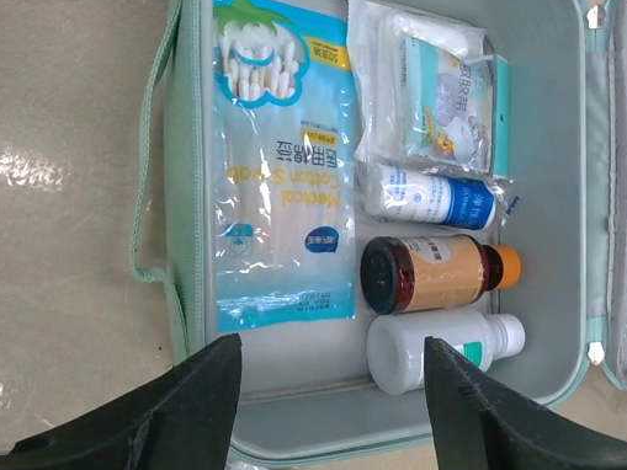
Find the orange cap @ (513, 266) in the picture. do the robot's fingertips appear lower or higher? In the picture, the robot's fingertips appear lower than the orange cap @ (513, 266).
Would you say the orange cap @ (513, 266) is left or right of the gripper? Right, that's it.
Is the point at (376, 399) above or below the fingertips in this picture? The point at (376, 399) appears below the fingertips in the picture.
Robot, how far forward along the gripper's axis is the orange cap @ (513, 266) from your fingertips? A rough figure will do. It's 5 in.
